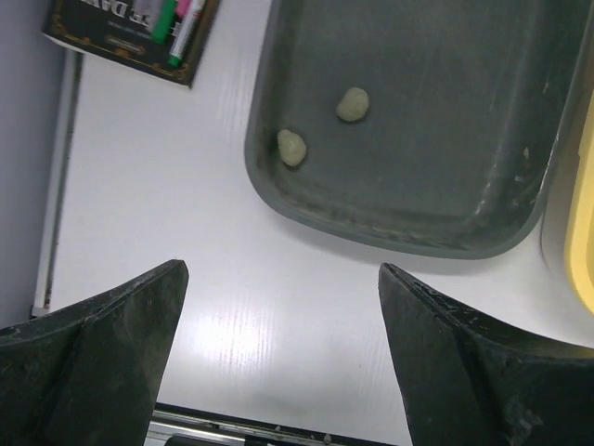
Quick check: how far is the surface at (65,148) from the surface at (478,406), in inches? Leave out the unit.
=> 17.0
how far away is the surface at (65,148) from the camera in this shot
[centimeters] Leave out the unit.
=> 38.3
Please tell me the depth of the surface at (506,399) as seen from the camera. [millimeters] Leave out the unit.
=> 77
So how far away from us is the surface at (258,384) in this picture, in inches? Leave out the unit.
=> 14.8
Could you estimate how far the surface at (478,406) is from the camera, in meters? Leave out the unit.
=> 0.086
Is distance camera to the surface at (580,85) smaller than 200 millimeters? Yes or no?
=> No.
